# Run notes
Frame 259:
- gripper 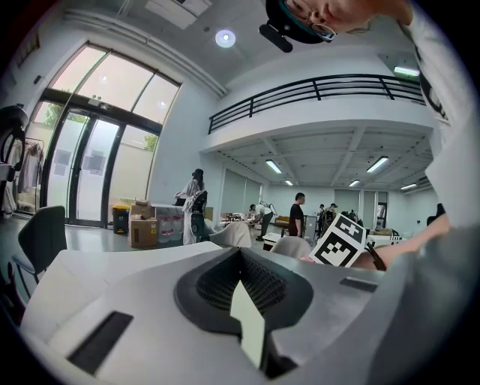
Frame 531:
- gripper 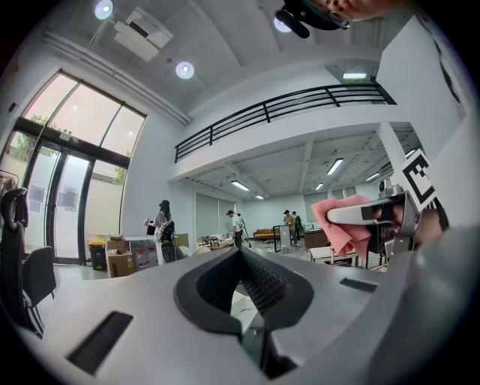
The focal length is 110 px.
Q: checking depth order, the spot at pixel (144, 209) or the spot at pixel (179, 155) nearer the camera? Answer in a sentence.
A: The spot at pixel (144, 209) is in front.
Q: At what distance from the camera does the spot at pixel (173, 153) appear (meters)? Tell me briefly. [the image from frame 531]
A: Close to 3.53m.
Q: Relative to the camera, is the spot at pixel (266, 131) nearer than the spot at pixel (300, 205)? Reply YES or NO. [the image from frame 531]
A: YES.
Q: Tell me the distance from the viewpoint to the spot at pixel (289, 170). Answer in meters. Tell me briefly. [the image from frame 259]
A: Somewhere near 4.25m.
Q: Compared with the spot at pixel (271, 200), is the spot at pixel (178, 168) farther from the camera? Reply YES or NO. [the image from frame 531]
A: NO.
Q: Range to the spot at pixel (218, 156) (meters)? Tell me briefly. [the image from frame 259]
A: Around 3.87m.
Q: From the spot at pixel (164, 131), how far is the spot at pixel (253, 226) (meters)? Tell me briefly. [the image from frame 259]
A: Around 5.34m.
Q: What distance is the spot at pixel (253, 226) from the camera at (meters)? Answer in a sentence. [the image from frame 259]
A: I'd say 5.65m.
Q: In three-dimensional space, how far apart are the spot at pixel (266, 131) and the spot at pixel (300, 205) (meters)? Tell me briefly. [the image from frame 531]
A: ~4.86m
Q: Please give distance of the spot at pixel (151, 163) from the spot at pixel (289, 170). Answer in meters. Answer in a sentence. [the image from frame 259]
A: I get 4.56m.
